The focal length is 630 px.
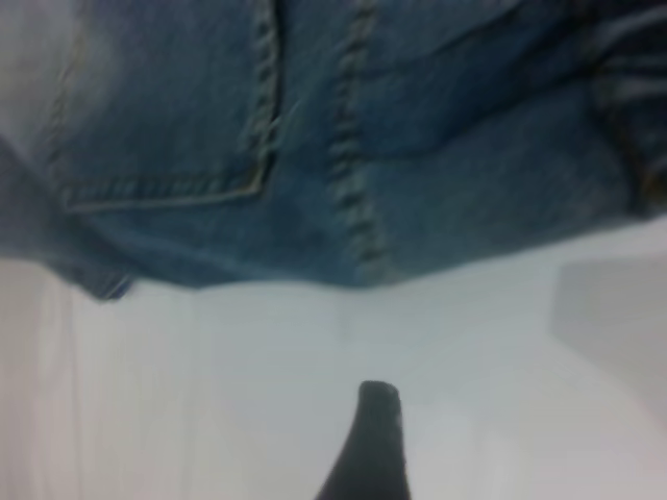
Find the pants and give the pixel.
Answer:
(313,126)

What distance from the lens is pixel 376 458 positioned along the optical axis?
9.6 centimetres
